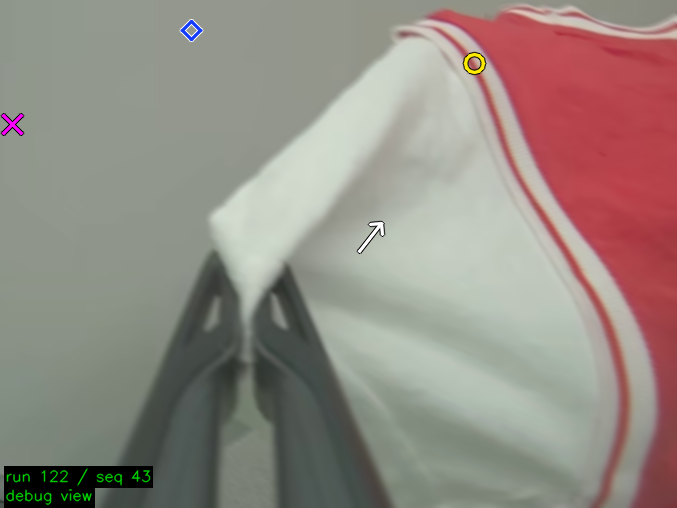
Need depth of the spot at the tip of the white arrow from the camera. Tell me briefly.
About 14 cm.
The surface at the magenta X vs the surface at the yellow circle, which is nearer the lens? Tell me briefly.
Going with the surface at the yellow circle.
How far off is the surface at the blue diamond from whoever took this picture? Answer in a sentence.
The surface at the blue diamond sits about 42 cm away.
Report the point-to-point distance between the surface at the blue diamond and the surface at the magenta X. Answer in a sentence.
I'd say 17 cm.
